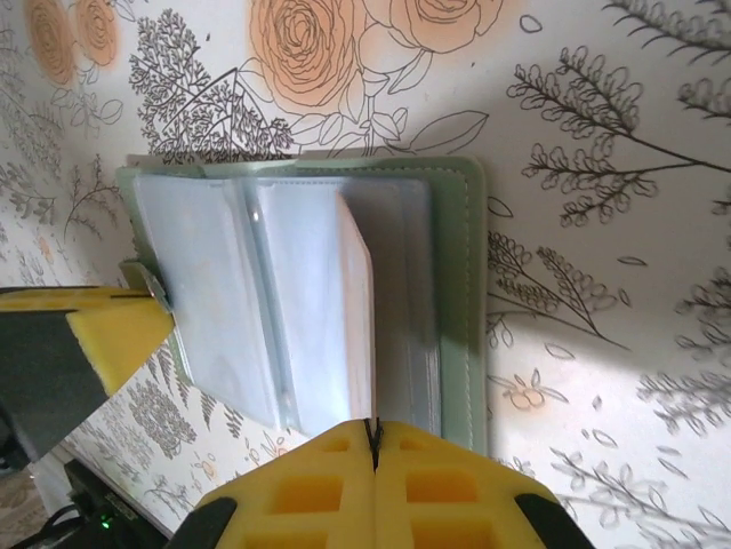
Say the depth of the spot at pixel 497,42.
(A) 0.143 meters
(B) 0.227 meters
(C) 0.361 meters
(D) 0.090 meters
D
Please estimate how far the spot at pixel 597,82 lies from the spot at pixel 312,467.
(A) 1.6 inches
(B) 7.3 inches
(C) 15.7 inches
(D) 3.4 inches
D
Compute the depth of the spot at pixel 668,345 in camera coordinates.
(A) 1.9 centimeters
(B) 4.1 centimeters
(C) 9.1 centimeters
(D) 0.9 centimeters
C
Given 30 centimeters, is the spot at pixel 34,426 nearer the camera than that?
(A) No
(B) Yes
B
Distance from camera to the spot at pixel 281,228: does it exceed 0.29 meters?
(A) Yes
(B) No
B
